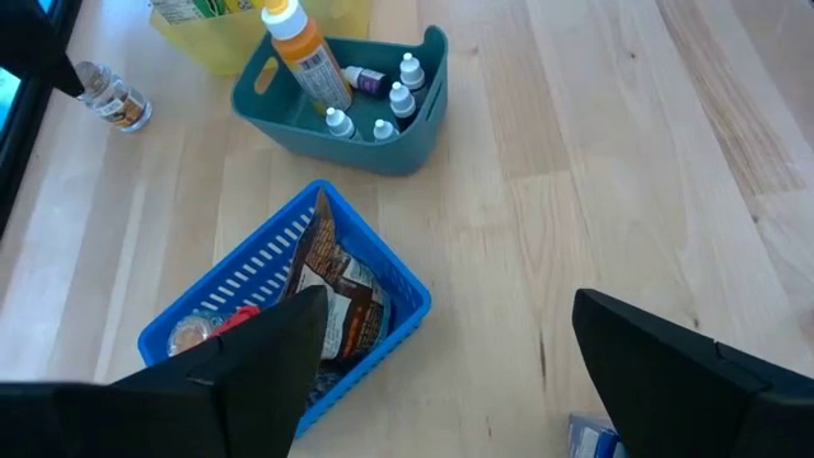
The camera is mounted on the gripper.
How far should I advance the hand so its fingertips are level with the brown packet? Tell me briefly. Around 0.095 m to go.
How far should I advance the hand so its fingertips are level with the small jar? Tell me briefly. Around 0.298 m to go.
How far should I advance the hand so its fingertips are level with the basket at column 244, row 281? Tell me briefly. Around 0.149 m to go.
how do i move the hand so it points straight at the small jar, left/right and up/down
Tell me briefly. Move the gripper 0.288 m left and 0.045 m up.
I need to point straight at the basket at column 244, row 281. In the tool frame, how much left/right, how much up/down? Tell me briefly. Shift 0.121 m left and 0.068 m down.
